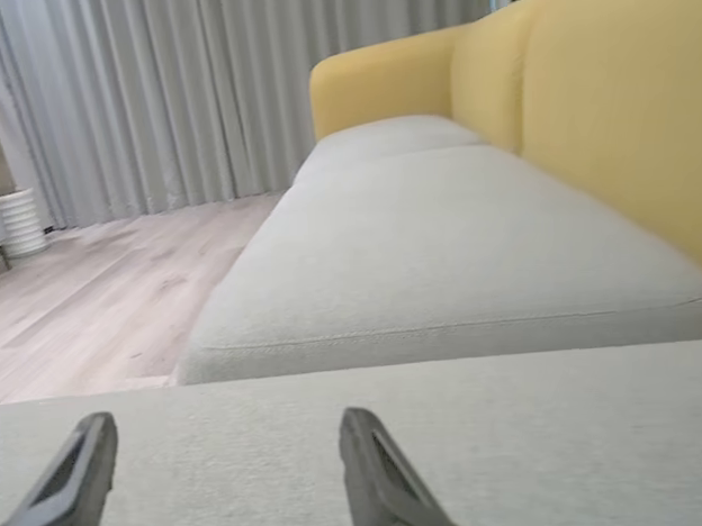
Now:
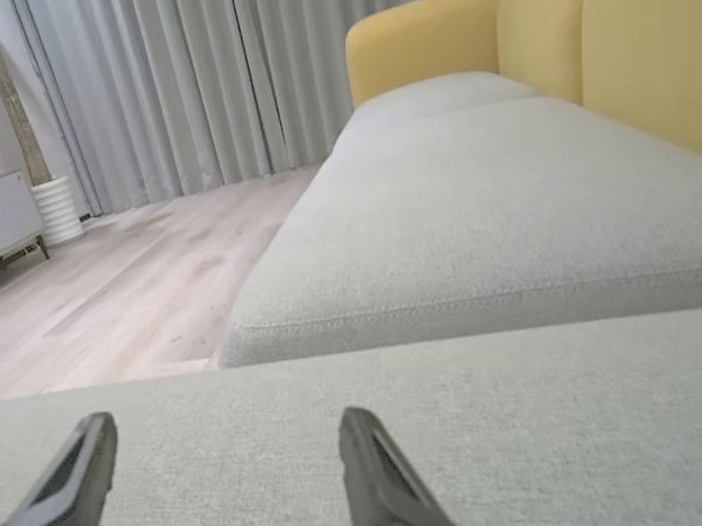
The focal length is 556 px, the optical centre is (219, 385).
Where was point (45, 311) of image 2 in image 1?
[5, 322]
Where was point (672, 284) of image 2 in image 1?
[576, 325]
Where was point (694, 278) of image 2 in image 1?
[595, 320]
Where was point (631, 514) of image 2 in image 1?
[504, 511]
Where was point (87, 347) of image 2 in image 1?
[47, 360]
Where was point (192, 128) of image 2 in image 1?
[160, 149]
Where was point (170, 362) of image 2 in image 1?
[130, 377]
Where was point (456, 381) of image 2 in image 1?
[380, 402]
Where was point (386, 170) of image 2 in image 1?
[339, 206]
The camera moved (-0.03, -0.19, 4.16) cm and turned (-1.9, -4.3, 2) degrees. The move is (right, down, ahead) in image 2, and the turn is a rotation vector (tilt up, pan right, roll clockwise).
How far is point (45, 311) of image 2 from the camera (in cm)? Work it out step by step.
In image 1: (5, 322)
Lens distortion: small
Without the rotation = (5, 322) rotated by (1.9, 4.3, -2) degrees = (49, 312)
Parallax in x = 49 - 45 = 4 px, too small to triangulate
Depth by eye: about 213.0 cm
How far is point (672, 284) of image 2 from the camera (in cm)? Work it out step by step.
In image 1: (576, 325)
Lens distortion: too large to triangulate
Depth by eye: about 43.6 cm
